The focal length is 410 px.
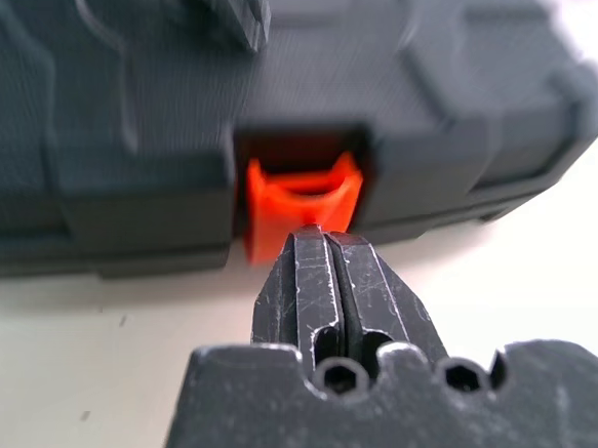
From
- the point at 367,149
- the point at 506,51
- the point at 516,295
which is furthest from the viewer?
the point at 516,295

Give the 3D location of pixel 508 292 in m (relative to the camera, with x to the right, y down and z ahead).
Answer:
(0.083, 0.027, 0.160)

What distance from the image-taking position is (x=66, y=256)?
0.111 m

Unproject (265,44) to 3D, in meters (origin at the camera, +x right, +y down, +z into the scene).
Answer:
(-0.009, -0.049, 0.110)

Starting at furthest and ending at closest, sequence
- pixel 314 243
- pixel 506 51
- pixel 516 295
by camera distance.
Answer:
1. pixel 516 295
2. pixel 506 51
3. pixel 314 243

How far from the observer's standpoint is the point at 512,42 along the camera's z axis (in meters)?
0.134

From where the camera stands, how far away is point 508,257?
0.169 m

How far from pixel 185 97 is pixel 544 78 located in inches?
4.31

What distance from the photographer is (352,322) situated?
6.5 centimetres

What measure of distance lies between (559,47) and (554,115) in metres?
0.031

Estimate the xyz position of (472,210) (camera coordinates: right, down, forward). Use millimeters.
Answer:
(62, -5, 146)

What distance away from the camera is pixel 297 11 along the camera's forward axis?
11.8cm

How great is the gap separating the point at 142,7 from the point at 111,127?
0.038m

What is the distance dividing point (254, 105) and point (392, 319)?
0.064m

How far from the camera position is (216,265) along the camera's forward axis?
0.131m

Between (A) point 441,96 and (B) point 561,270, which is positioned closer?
(A) point 441,96

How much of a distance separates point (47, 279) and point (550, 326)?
18.0 centimetres

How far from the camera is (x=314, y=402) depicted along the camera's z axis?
0.044 meters

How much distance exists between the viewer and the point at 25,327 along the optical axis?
0.121 metres

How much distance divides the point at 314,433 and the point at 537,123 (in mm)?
119

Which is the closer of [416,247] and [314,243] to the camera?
[314,243]

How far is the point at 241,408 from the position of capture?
44mm
